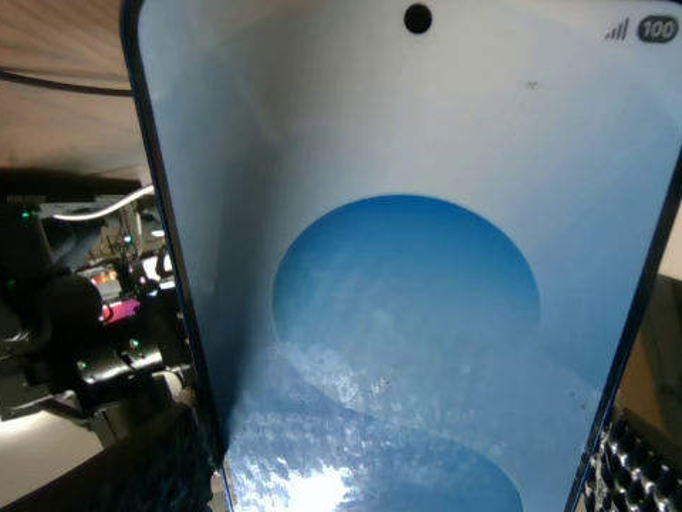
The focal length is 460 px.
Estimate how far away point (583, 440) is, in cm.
8.5
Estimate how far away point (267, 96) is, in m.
0.06
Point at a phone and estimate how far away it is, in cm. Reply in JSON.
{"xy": [422, 155], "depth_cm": 6.3}
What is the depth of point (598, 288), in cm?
7.0
